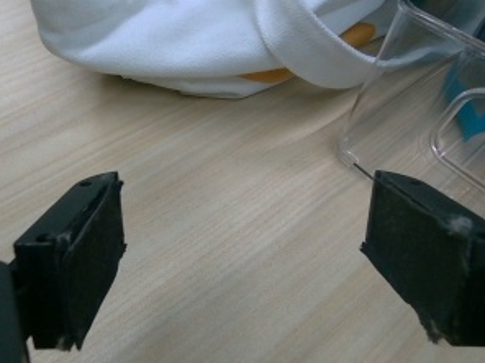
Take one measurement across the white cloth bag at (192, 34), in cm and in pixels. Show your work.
Actual span ≈ 19.0 cm
Edge pixels: (40, 34), (379, 34)
Apparent span = 379 − 40 = 339 px
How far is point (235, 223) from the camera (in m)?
0.153
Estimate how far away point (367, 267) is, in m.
0.143
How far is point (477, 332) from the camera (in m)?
0.066
